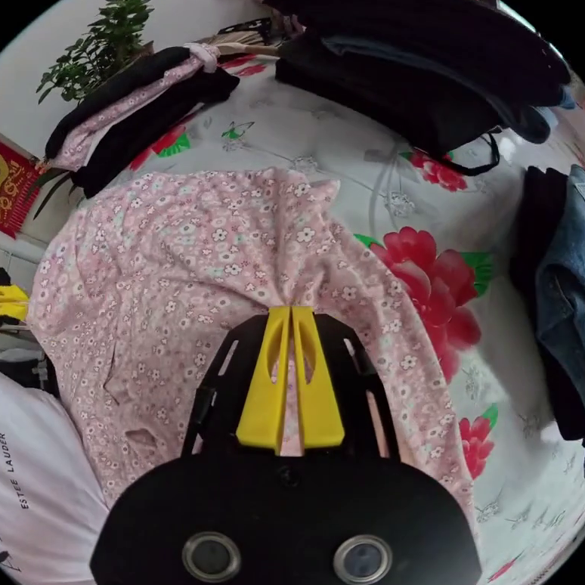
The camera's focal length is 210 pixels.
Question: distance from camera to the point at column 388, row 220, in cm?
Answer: 17.1 cm

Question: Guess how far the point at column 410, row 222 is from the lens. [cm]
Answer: 16.8 cm

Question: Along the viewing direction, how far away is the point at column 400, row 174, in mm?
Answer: 181 mm

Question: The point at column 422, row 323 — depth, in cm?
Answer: 14.7 cm

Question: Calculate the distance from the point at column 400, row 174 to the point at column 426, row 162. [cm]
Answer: 4.6 cm

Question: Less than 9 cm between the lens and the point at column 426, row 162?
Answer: no

